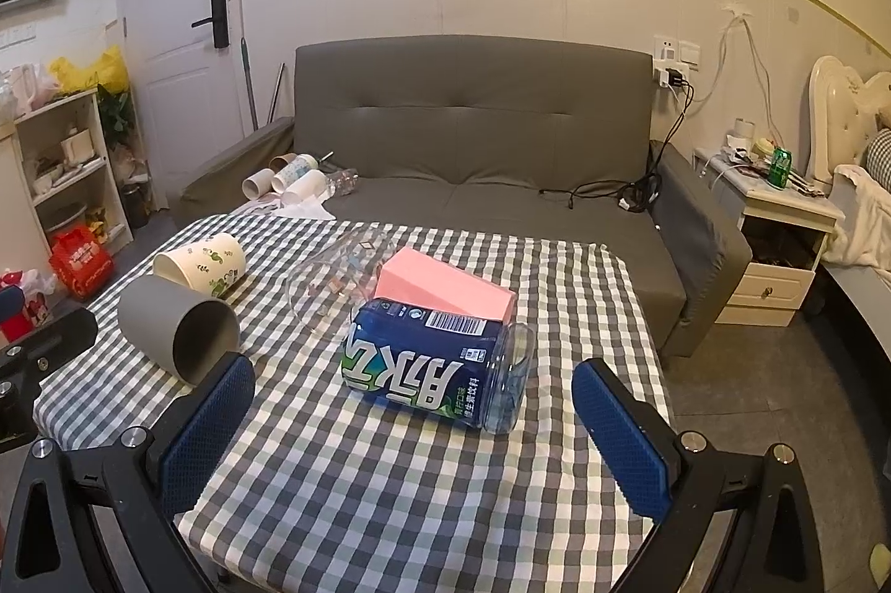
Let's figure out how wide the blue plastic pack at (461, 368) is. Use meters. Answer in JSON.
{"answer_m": 0.060}
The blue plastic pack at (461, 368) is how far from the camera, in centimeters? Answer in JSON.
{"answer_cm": 19.8}
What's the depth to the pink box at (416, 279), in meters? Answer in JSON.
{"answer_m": 0.278}
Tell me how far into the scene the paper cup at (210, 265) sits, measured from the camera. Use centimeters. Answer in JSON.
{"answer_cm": 31.9}
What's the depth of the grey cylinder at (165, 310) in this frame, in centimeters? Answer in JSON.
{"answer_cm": 23.0}
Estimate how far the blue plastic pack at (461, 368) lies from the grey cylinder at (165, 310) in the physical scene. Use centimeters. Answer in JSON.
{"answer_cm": 20.8}
